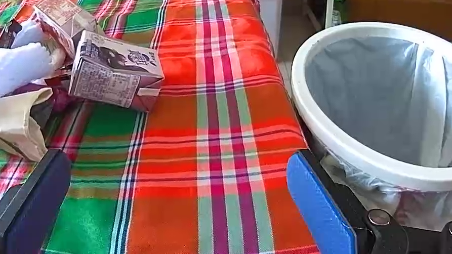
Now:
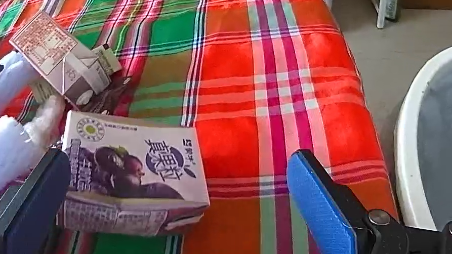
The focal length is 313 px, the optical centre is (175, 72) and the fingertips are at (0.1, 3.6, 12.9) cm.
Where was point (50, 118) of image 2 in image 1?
[56, 60]
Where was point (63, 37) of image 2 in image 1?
[72, 5]
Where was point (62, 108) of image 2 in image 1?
[63, 57]
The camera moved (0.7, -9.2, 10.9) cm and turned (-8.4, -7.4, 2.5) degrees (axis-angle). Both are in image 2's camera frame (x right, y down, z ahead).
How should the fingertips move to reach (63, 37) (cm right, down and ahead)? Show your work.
Same point in image 1: (72, 5)
Lens distortion: small
Without the rotation = (72, 5) rotated by (8.4, 7.4, -2.5) degrees = (108, -38)
Shift in y = -38 - 37 = -75 px
Pixels from centre = -38 - 72 = -110 px
Depth = (focal length · move down - pixels from centre · move ahead) / shift = (313 · (-9.2) - (-110) · 10.9) / (-75) = (-2879.6 - (-1199)) / (-75) = -1680.6 / (-75) = 22.4 cm
Right of the camera ≈ -8.5 cm
Down from the camera ≈ -2.6 cm
From the fingertips = (right, down, depth) - fingertips = (-8.5, -2.6, 22.4) - (0.1, 3.6, 12.9) = (-8.6, -6.2, 9.5) cm
If I closed now, would that point be between the fingertips? no
